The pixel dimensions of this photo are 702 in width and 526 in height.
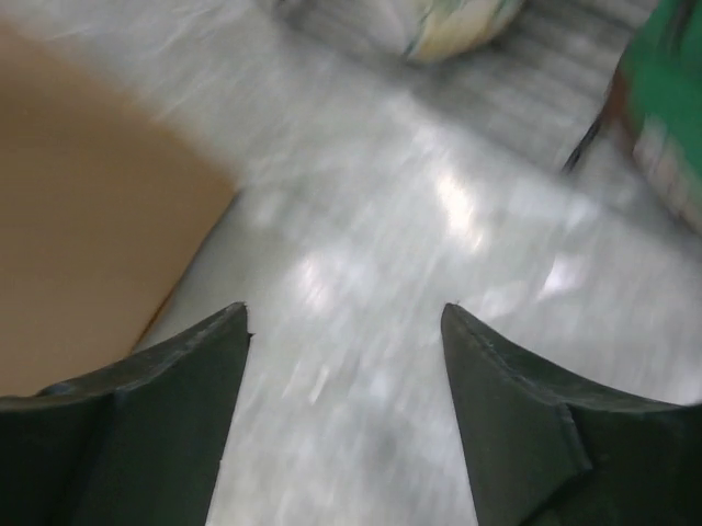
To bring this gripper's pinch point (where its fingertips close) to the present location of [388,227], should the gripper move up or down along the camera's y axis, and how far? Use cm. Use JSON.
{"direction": "up", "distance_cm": 4.0}

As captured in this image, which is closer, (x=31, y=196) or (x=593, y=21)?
(x=31, y=196)

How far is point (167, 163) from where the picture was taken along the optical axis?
233 mm

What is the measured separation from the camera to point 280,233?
0.964 feet

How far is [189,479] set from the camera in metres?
0.101

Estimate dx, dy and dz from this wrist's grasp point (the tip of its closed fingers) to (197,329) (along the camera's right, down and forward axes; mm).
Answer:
(-38, 0, -35)

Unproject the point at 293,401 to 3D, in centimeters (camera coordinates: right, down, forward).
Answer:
(-4.4, 9.3, 28.5)

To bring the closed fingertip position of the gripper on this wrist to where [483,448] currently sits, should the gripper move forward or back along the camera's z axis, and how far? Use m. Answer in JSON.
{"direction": "back", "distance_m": 0.047}

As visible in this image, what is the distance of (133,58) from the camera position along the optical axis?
334mm

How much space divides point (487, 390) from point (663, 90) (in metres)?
0.161

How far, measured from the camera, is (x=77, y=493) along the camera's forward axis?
6.5 cm

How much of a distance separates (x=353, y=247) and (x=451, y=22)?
0.139 metres

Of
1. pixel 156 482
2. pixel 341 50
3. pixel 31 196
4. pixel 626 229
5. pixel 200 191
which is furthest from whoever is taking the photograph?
pixel 341 50

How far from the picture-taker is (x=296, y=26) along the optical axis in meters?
0.299

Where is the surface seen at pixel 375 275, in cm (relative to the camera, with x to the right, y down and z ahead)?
(1.0, 1.0, 27.5)

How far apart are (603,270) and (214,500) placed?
0.292m

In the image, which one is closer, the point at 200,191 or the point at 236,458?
the point at 200,191

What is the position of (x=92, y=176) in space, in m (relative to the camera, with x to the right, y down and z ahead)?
(-0.125, -0.039, 0.200)

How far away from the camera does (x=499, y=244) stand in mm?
257

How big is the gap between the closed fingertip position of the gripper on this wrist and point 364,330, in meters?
0.129

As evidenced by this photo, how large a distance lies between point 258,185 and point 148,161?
0.287 ft

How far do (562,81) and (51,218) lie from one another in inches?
10.98

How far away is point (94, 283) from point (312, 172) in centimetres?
14.5

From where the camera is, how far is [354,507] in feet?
0.887

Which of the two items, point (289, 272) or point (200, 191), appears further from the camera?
point (289, 272)

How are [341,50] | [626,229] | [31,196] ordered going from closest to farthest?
[31,196], [626,229], [341,50]

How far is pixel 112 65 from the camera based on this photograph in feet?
1.112
